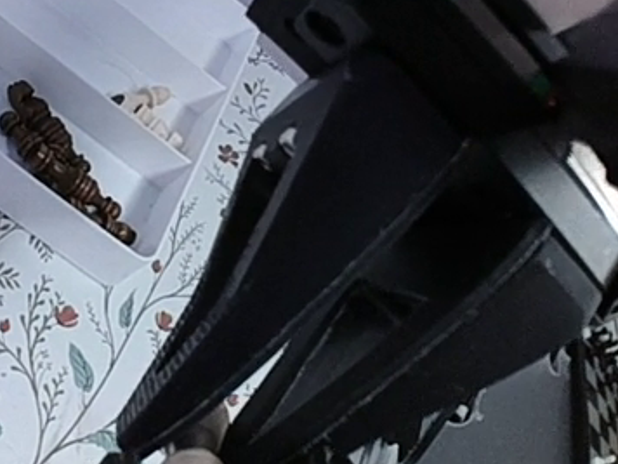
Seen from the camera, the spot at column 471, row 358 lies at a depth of 9.6 cm.
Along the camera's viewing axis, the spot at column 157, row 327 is 29.8 cm out.
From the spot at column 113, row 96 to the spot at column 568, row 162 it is 28.4 cm.
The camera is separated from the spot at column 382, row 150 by 8.6 cm.
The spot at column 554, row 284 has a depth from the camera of 9.3 cm.
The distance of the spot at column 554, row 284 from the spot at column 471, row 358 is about 1.8 cm.
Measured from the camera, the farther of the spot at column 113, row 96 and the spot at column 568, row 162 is the spot at column 113, row 96.
